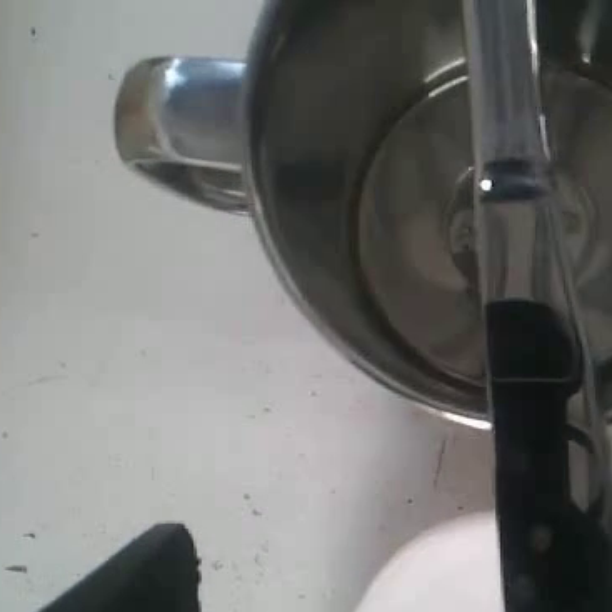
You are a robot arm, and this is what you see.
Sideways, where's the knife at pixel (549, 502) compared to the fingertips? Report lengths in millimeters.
14 to the right
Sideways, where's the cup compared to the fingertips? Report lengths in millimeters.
8 to the left
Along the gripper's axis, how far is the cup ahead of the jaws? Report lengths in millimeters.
88
